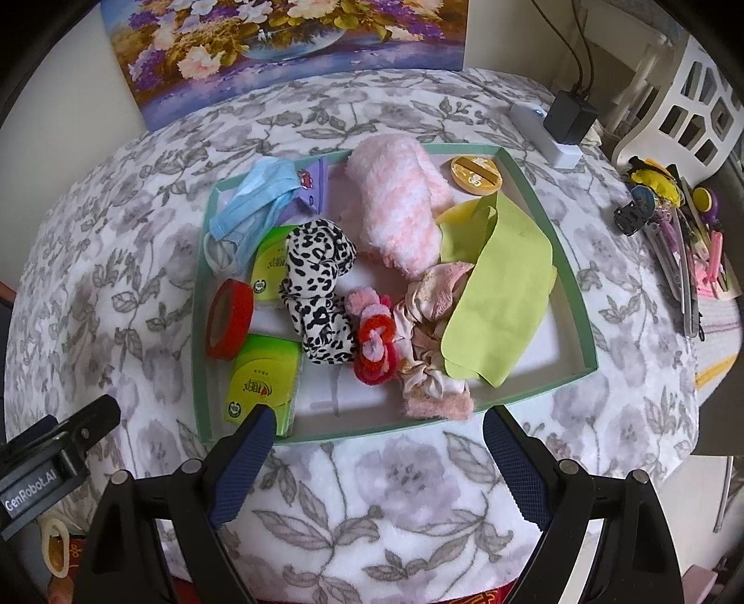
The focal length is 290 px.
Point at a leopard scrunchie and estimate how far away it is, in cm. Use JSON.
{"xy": [321, 279], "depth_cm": 15.2}
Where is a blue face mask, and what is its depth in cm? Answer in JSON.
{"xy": [254, 200], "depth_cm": 17.6}
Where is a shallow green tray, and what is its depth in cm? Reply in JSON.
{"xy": [577, 284], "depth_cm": 18.7}
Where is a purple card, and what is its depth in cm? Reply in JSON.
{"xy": [314, 186], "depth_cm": 21.7}
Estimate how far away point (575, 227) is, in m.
0.240
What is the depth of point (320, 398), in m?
0.196
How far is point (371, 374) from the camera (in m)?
0.163
